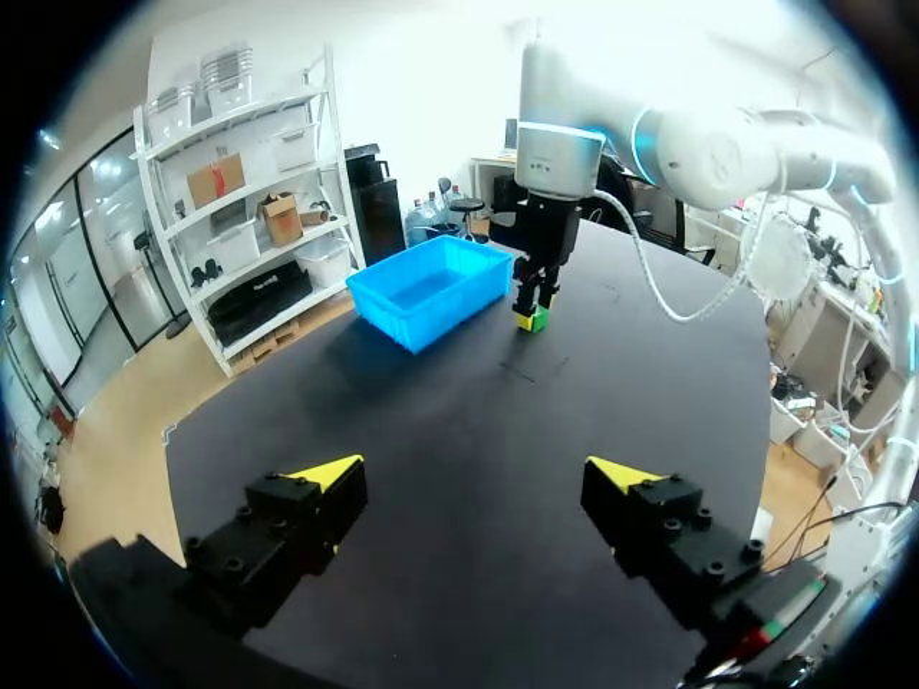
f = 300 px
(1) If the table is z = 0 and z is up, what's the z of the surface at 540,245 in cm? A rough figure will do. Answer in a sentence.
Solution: Measured up from the table, the surface at 540,245 is at 14 cm.
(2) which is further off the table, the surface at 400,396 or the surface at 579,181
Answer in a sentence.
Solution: Of the surface at 400,396 and the surface at 579,181, the surface at 579,181 is higher.
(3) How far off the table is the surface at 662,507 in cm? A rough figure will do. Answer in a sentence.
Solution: The surface at 662,507 is 20 cm above the table.
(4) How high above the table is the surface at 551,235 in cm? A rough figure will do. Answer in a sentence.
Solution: Relative to the table, the height of the surface at 551,235 is 16 cm.
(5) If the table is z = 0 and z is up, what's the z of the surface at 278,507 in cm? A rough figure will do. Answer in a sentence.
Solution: The surface at 278,507 is 20 cm above the table.
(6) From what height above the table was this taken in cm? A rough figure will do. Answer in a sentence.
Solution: The lens's height over the table is 27 cm.
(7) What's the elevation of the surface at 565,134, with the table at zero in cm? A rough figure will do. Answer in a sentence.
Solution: Measured up from the table, the surface at 565,134 is at 27 cm.
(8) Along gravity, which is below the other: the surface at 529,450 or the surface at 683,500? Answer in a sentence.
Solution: The one that's lower is the surface at 529,450.
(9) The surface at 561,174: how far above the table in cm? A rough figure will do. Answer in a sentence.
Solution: The surface at 561,174 is 23 cm above the table.
